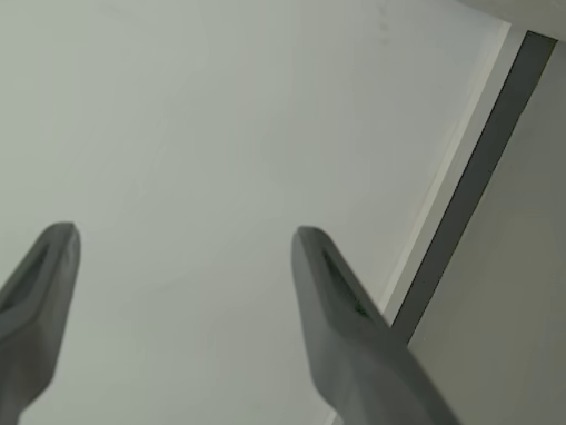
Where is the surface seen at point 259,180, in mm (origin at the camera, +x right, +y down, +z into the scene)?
(-30, -38, 643)

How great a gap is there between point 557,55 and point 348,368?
670 mm

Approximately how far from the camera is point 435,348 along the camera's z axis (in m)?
0.785

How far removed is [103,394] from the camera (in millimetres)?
745

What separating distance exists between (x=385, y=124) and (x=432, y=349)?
13.19 inches

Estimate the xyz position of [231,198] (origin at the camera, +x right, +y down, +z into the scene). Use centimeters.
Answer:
(-6.3, -1.7, 64.5)

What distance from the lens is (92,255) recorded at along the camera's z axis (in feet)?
2.075

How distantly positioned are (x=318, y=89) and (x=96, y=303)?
0.379 m

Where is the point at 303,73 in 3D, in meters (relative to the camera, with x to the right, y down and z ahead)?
(0.019, -0.151, 0.594)

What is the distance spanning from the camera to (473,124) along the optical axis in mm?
675

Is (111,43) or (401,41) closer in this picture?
(111,43)

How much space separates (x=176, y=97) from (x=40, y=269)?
0.503m

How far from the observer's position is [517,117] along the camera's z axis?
2.267ft

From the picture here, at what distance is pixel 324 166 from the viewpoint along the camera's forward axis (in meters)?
0.658

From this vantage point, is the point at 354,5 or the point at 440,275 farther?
the point at 440,275

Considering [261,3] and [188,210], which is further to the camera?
[188,210]

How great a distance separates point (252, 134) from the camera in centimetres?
61.2

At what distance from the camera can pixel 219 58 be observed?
0.560 m

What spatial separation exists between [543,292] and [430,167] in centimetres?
18.6

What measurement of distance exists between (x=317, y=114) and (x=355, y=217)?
15.3cm

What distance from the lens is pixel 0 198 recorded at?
1.858 feet

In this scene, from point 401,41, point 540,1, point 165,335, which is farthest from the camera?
point 165,335

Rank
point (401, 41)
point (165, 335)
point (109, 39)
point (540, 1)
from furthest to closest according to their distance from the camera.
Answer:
point (165, 335)
point (401, 41)
point (109, 39)
point (540, 1)
